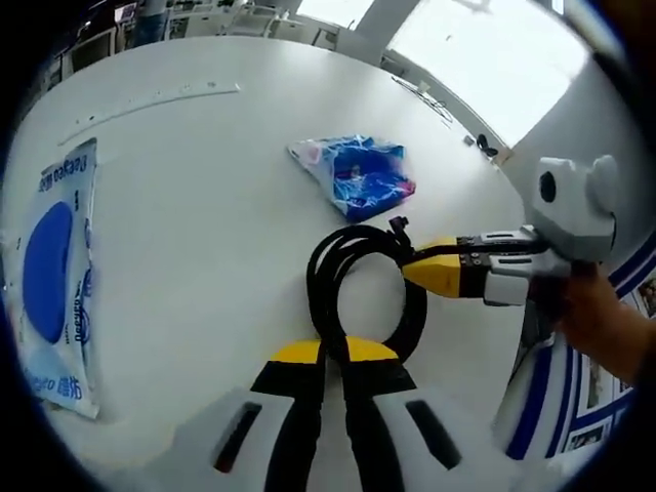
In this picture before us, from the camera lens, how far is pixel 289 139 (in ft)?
0.712

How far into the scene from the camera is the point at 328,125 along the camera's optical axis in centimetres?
26.9

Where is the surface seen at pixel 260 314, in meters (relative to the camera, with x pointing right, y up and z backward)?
(-0.045, -0.043, -0.122)

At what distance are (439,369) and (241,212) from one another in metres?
0.214

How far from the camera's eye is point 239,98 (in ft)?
0.735

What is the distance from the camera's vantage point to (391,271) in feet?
0.606

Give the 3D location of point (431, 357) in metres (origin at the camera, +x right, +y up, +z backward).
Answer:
(0.086, -0.101, -0.158)

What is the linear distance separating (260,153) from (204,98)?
0.470ft

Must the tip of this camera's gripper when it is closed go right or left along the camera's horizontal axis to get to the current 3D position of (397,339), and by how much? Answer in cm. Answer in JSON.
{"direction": "right", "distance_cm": 5.0}

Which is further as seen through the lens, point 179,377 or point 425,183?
point 425,183

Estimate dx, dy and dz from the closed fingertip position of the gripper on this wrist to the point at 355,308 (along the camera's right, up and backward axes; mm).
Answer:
(18, 3, -28)

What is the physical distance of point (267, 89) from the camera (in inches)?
10.39

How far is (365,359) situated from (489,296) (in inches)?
3.73

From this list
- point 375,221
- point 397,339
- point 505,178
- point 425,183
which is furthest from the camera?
point 505,178

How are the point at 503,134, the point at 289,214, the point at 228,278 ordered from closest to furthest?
the point at 228,278, the point at 289,214, the point at 503,134

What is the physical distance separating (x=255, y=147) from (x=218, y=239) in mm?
109

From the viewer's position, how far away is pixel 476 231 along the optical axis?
32.0 cm

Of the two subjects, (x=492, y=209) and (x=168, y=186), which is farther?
(x=492, y=209)

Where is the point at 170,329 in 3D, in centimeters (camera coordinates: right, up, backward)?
(-9.5, -5.0, -9.1)

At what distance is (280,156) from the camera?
19.7 cm

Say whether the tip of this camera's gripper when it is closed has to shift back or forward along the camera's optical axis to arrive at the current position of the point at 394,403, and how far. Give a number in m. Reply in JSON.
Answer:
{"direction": "back", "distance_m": 0.070}

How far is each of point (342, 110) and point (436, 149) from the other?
0.264 metres

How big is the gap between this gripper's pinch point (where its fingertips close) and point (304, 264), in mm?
49

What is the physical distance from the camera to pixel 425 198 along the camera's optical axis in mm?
283

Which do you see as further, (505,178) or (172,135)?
(505,178)

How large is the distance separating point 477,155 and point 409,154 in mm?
724

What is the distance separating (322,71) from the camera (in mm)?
431
